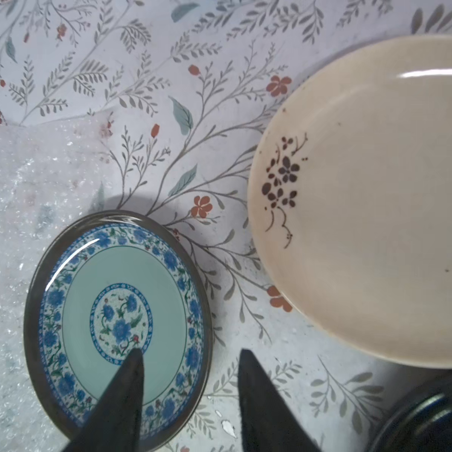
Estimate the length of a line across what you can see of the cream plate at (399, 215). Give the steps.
Real size ≈ 15.5 cm
Edge pixels: (401, 37), (401, 363)
Apparent size = 363 - 37 = 326 px
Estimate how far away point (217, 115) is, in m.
0.182
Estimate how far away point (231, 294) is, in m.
0.170
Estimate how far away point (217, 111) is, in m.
0.183
